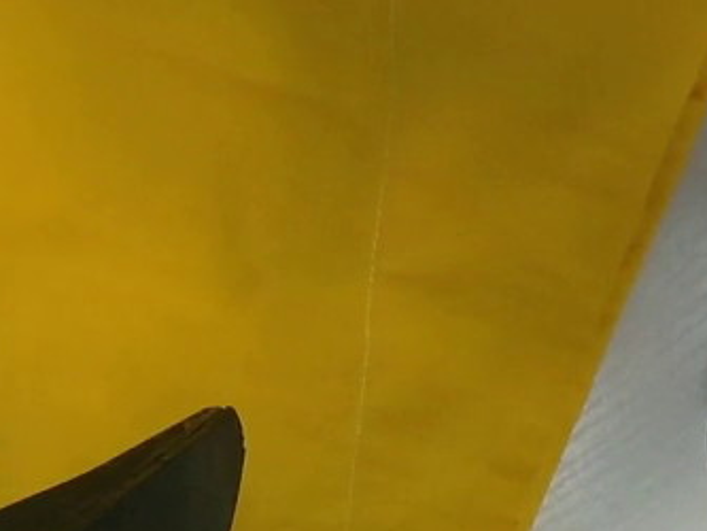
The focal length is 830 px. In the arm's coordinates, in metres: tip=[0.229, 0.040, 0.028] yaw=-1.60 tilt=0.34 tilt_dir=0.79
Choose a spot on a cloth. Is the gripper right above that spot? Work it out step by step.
Cloth: at (294, 117)
Going straight down, the gripper lands at: (497, 363)
Error right in the picture: about -0.035 m
Error up in the picture: about 0.048 m
Picture right, in the arm's axes = (cos(yaw), sin(yaw)) = (cos(-1.60), sin(-1.60)) = (-0.029, -1.000)
Picture up, in the arm's axes = (-sin(yaw), cos(yaw)) = (1.000, -0.029)
Move = error right * picture right + error up * picture up = -0.035 * (-0.029, -1.000) + 0.048 * (1.000, -0.029) = (0.049, 0.034) m
Goal = tip + move = (0.229, 0.040) + (0.049, 0.034) = (0.278, 0.074) m
Distance to move = sqrt(0.049^2 + 0.034^2) = 0.060 m
Lined up (within 0.02 m)? 0.060 >= 0.02, so no
